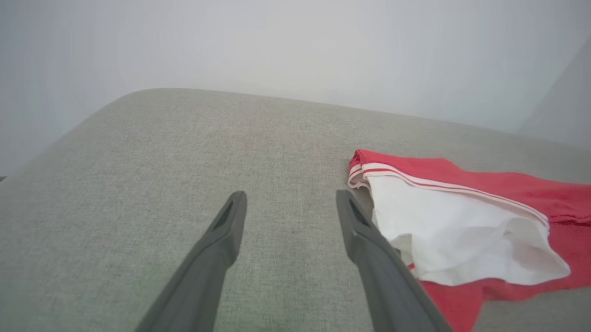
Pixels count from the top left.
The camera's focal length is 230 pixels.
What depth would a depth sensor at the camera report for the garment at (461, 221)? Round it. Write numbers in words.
eighteen centimetres
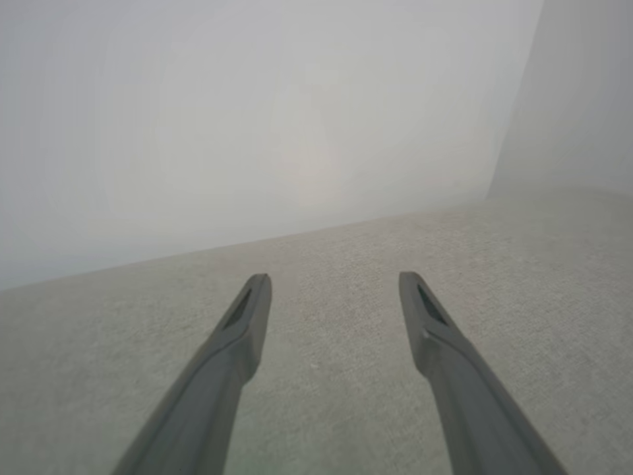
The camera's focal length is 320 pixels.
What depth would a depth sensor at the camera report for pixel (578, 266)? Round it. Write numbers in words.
twenty-eight centimetres
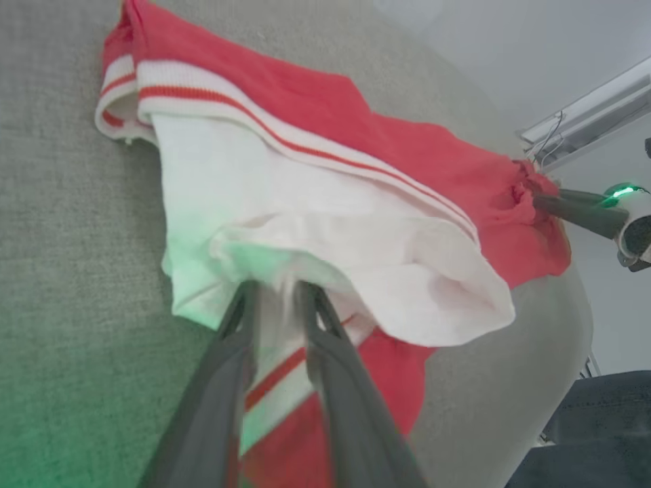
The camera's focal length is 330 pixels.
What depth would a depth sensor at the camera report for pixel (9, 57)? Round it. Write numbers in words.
ten centimetres
